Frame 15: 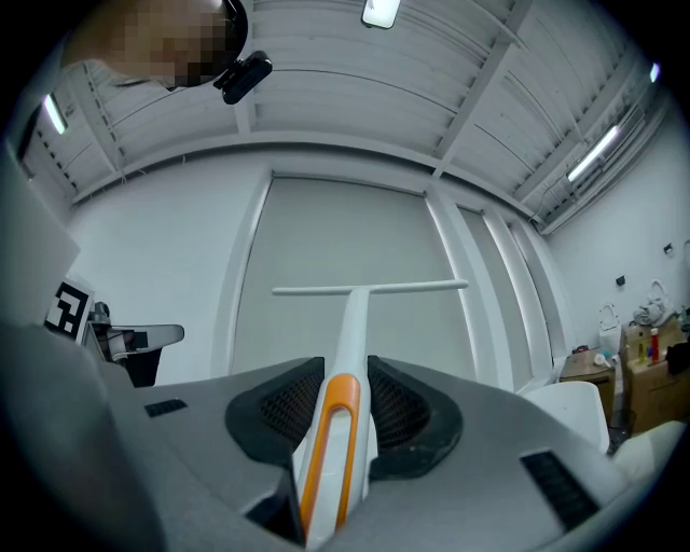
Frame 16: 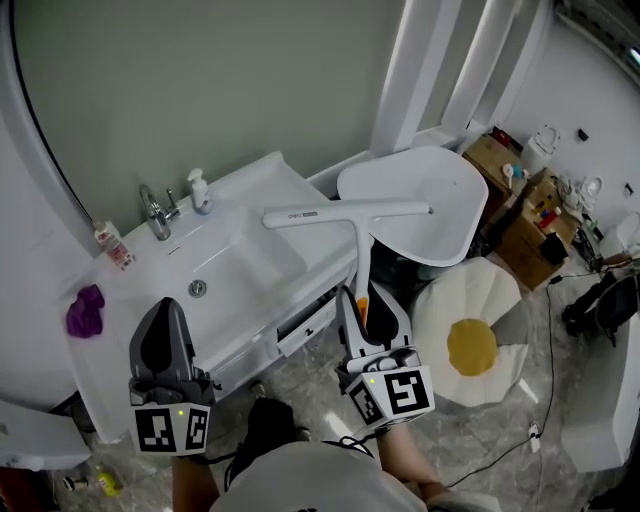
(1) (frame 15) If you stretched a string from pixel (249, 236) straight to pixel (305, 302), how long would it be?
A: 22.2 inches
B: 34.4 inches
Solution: A: 22.2 inches
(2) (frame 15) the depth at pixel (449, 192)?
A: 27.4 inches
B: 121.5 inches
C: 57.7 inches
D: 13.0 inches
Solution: C: 57.7 inches
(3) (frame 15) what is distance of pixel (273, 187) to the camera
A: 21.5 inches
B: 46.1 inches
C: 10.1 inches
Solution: B: 46.1 inches
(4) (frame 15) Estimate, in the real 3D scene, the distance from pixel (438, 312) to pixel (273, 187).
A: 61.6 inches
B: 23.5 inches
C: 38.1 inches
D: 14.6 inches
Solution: A: 61.6 inches
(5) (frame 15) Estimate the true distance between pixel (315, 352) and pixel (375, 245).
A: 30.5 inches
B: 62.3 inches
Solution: A: 30.5 inches
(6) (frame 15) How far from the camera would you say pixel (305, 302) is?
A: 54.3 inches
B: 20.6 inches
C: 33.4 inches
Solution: C: 33.4 inches
